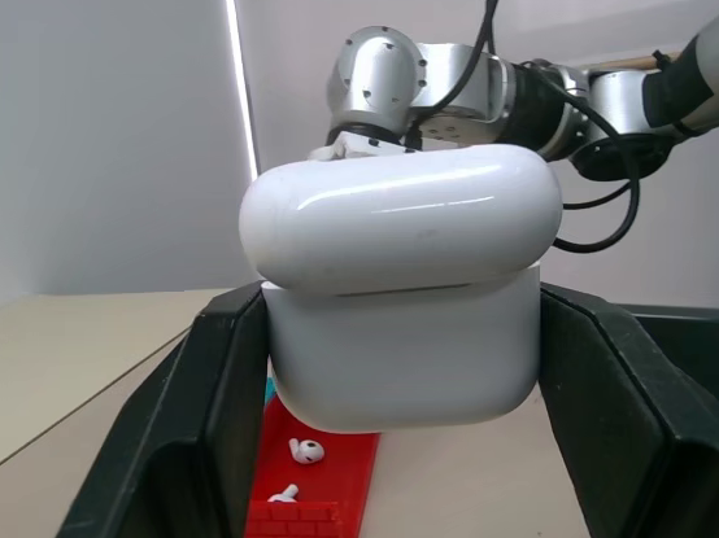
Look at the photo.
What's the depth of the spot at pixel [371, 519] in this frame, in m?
0.264 meters
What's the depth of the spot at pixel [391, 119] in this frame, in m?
0.304 meters
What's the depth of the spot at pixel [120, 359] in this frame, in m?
0.521 meters
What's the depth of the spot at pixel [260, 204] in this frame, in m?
0.081 meters
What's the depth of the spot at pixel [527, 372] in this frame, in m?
0.091 meters
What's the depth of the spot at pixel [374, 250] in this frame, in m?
0.079 meters
